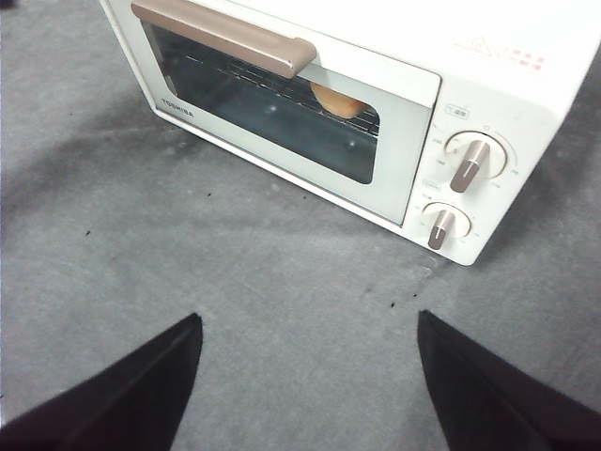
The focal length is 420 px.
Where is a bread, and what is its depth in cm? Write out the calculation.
Location: (340, 102)
Edge pixels: (314, 94), (359, 113)
Apparent size = sqrt((359 - 314)^2 + (113 - 94)^2) = 49 px
Actual size ≈ 4.0 cm
Depth = focal length * actual size / apparent size = 420 * 4.0 / 49 = 34.3 cm
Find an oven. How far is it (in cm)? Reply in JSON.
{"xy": [394, 113], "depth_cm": 27.3}
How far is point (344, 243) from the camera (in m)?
0.408
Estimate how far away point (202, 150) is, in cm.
47.7
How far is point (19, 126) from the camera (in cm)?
50.8
